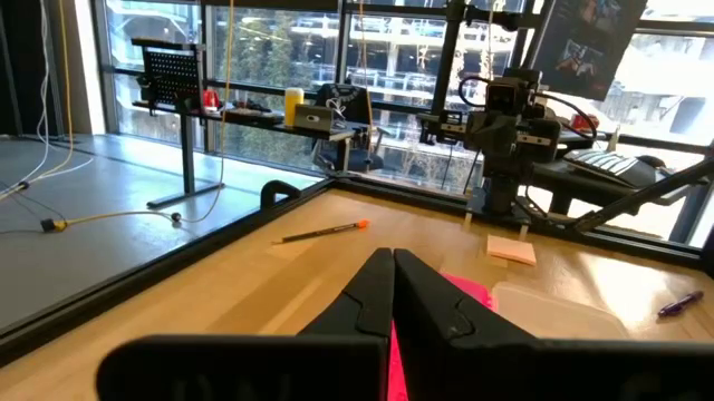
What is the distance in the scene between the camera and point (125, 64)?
391.9 centimetres

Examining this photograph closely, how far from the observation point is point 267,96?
3.61 metres

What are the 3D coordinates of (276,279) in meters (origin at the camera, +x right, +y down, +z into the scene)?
(-0.105, 0.093, 0.451)

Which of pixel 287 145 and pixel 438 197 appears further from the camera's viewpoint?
pixel 287 145

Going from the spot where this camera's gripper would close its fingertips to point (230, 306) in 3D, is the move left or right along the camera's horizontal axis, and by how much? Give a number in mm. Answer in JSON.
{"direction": "left", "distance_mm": 150}

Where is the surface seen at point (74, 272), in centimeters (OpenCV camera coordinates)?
(-138.7, 32.9, 173.2)

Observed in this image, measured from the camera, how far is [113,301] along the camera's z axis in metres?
0.37

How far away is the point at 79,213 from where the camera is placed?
2.34 m

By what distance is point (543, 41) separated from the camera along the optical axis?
0.96 m

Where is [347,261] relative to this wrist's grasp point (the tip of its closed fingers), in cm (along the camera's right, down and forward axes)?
(-2.8, 6.2, 40.6)

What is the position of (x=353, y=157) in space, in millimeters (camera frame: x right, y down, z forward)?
(-48, -317, 2432)

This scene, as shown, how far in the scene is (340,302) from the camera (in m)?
0.07

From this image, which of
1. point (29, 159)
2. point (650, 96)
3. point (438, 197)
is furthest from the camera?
point (29, 159)

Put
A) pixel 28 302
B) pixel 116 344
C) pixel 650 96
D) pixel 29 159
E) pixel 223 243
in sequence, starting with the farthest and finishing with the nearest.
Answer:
pixel 29 159 → pixel 650 96 → pixel 28 302 → pixel 223 243 → pixel 116 344

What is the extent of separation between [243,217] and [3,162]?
380.9cm

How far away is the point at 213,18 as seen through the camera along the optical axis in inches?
139.54

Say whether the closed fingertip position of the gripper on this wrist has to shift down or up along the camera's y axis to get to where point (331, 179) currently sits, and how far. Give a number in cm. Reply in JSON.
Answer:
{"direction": "up", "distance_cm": 7.8}

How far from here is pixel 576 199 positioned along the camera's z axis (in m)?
0.96

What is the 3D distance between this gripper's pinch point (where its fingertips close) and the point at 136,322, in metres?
0.34

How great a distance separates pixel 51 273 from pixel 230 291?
1858mm

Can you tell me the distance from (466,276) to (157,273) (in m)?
0.40

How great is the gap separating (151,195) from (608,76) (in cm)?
291.6

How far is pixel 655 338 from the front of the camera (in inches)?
16.53

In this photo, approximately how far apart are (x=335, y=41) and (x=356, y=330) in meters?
3.57

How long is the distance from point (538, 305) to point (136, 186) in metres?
3.19

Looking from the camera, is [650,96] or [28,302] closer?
[28,302]

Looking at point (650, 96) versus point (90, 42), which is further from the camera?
point (90, 42)
